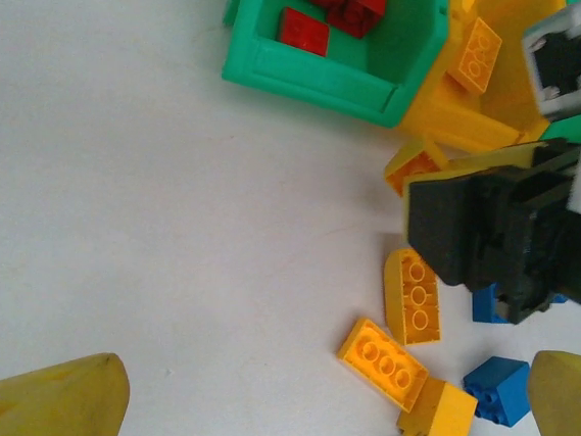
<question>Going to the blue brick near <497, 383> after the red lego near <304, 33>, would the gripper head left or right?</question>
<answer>Right</answer>
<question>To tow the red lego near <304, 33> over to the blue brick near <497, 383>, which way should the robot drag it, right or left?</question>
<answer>Right</answer>
